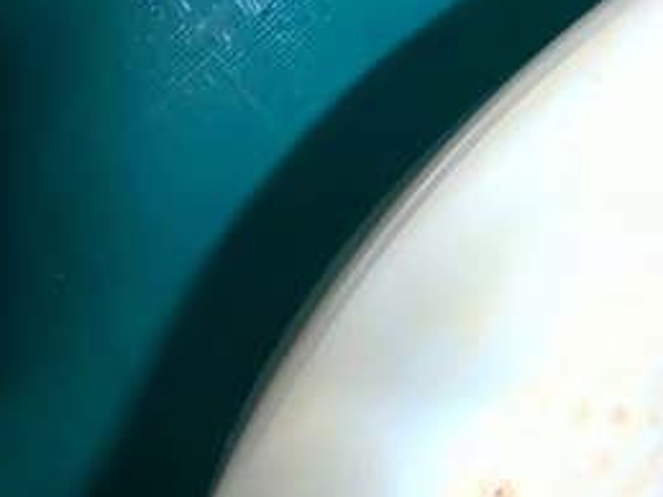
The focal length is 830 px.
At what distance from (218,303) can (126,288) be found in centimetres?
1.0

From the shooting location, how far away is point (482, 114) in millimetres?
97

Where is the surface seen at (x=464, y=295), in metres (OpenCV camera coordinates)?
(0.014, 0.006, 0.098)

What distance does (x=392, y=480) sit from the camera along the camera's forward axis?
99 millimetres

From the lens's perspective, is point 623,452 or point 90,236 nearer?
point 90,236

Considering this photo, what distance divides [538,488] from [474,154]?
43mm

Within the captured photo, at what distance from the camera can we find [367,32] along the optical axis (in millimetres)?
90

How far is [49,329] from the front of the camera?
0.082 meters

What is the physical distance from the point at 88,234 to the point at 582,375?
0.062 metres

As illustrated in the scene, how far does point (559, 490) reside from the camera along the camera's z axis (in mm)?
108

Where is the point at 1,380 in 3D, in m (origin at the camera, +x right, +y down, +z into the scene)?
(-0.034, 0.013, 0.081)

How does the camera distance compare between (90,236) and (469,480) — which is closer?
(90,236)

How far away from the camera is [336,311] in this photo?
9.2 cm

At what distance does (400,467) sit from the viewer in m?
0.099

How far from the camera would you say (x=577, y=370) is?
0.347 feet

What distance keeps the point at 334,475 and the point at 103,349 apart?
3.1 centimetres

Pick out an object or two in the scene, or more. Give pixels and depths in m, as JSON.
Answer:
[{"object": "plate", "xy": [633, 429], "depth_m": 0.111}]
